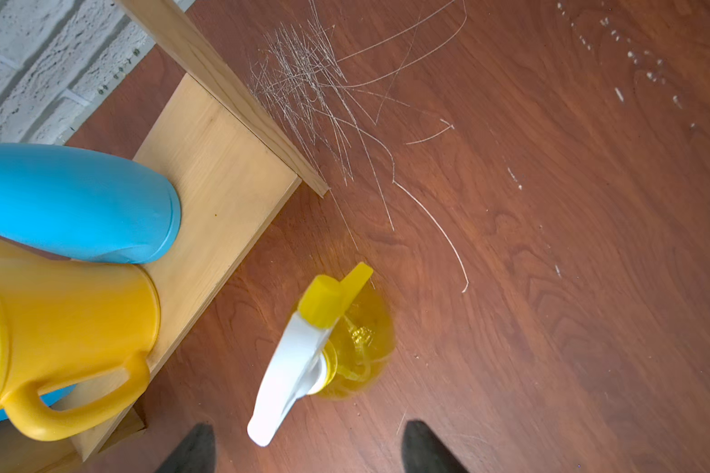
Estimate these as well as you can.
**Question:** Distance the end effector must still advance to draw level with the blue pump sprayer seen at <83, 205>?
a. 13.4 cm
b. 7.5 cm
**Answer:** a

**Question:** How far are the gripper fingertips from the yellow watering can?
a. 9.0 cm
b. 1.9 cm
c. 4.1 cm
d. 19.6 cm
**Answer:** d

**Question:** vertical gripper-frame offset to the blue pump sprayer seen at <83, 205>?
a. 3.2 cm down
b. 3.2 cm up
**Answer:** b

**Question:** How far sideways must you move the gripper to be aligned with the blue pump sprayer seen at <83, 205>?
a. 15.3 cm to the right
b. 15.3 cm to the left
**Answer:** b

